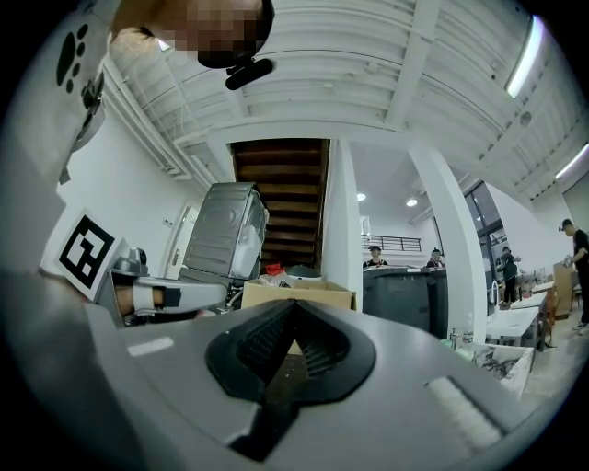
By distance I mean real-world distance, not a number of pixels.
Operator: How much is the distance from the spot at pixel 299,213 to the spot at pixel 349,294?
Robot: About 67.3 inches apart.
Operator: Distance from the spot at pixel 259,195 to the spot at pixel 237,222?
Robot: They're about 17.0 inches apart.
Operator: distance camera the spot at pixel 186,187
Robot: Roughly 89.6 inches.
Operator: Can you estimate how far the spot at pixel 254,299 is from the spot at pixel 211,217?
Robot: They're about 33.5 inches apart.
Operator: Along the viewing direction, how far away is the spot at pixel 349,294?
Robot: Its depth is about 22.8 inches.
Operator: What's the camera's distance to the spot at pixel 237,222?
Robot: I'd say 41.3 inches.
